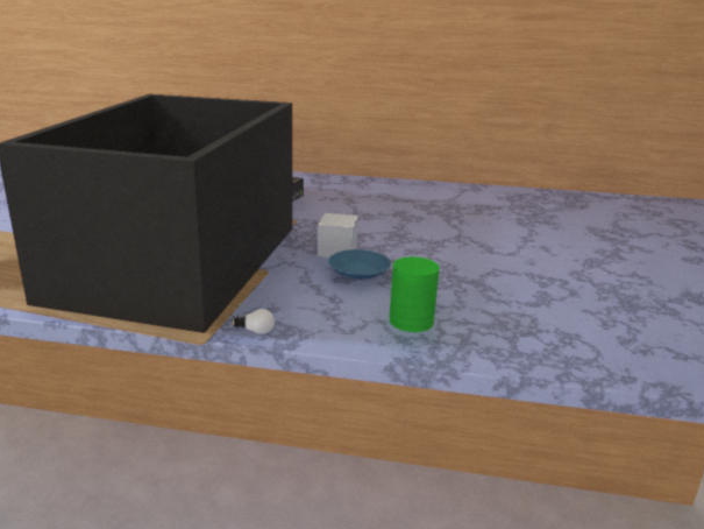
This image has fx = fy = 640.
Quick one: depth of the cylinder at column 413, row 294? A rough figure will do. approx. 0.8 meters
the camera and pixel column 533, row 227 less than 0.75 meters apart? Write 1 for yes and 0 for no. 0
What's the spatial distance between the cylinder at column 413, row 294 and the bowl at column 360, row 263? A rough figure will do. approx. 0.2 meters
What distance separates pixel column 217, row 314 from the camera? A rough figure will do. approx. 0.8 meters
